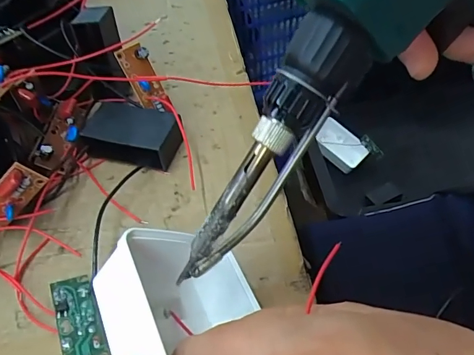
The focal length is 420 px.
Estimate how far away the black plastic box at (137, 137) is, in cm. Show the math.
Endpoints: (84, 124), (181, 144)
Real size ≈ 5.5 cm
Apparent size = sqrt((181 - 84)^2 + (144 - 124)^2) = 99 px
Distance from the camera = focal length * real size / apparent size = 420 * 5.5 / 99 = 23.3 cm
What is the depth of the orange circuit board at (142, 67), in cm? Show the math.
Endpoints: (128, 45), (161, 111)
Real size ≈ 4.2 cm
Apparent size = sqrt((161 - 128)^2 + (111 - 45)^2) = 74 px
Distance from the camera = focal length * real size / apparent size = 420 * 4.2 / 74 = 23.8 cm
